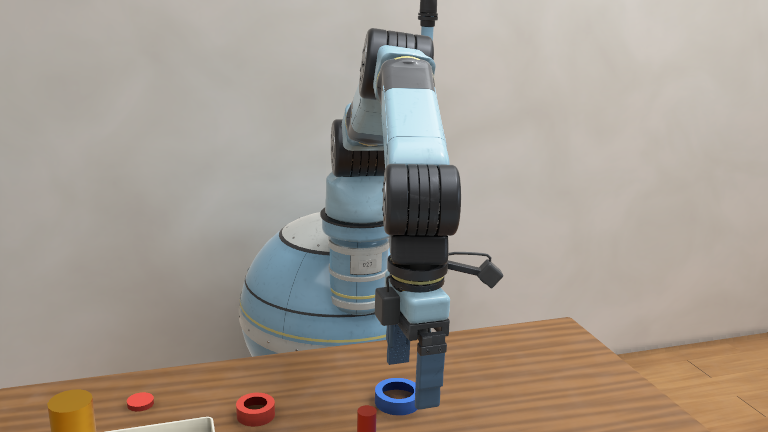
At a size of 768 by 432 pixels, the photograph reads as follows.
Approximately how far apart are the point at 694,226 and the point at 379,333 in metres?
1.552

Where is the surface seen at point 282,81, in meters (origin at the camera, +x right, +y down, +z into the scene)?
(-0.295, -0.390, 2.111)

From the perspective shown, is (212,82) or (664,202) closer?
(212,82)

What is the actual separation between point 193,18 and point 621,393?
4.886ft

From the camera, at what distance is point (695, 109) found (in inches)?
101.89

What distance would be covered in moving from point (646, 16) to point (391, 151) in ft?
6.186

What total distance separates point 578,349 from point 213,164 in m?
1.285

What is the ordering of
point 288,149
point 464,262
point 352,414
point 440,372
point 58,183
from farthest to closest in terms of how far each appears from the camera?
point 464,262 > point 288,149 > point 58,183 > point 352,414 > point 440,372

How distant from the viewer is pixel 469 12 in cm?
221.9

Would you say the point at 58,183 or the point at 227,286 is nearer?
the point at 58,183

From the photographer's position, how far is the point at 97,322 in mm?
2167

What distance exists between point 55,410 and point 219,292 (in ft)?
4.756

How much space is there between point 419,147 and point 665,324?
2345 mm

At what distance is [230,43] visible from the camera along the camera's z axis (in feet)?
6.674

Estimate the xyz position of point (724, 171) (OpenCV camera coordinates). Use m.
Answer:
(1.271, -0.166, 2.716)

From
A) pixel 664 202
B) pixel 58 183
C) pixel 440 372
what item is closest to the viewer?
pixel 440 372

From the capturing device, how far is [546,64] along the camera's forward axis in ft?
7.721

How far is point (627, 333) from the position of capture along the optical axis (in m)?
2.820

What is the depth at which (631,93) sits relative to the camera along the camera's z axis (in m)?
2.486

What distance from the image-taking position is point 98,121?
78.45 inches

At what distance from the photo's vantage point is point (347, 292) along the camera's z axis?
1727mm

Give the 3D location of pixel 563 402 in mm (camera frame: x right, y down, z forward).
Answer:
(261, 271, 1057)
